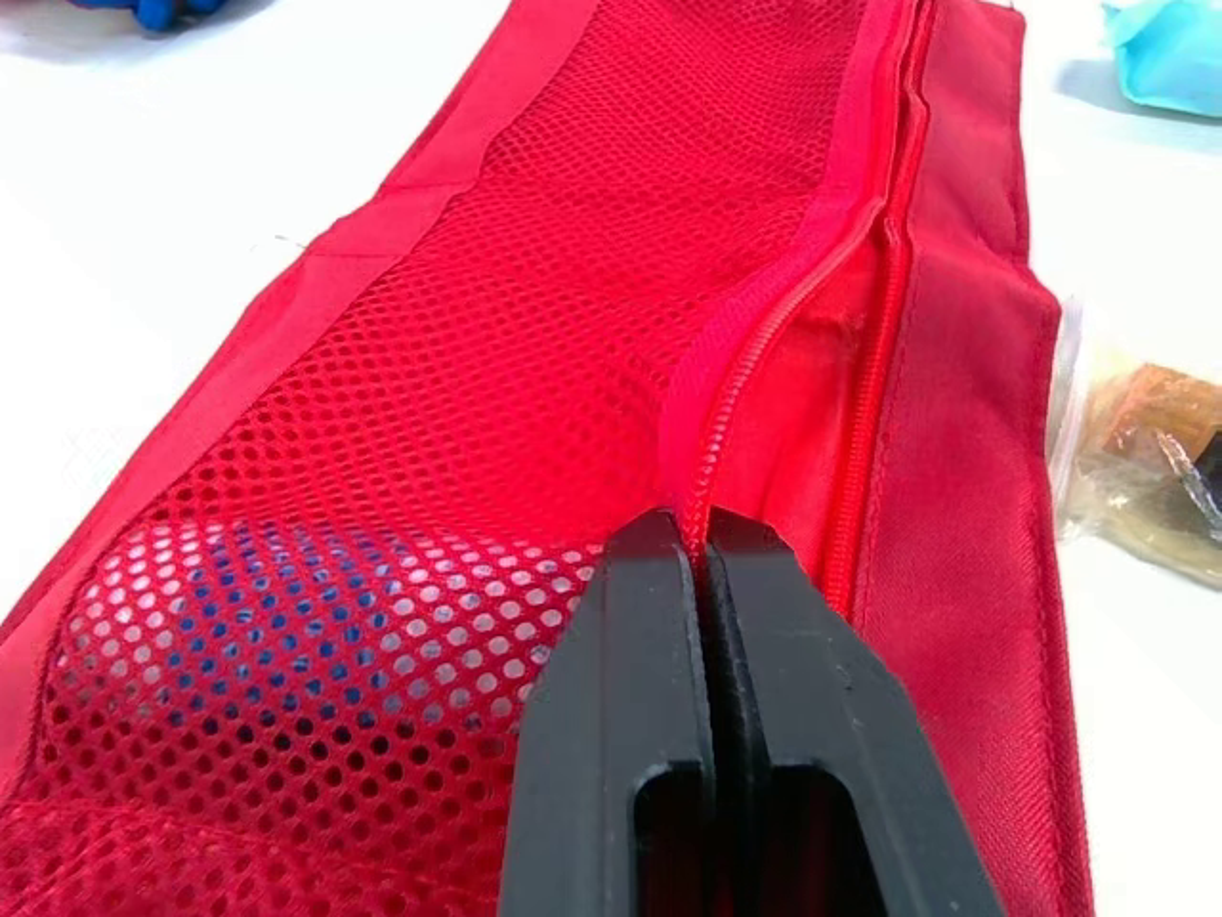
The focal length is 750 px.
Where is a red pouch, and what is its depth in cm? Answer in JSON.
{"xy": [478, 287], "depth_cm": 16.5}
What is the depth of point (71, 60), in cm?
31.1
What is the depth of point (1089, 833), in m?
0.11
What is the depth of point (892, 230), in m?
0.17
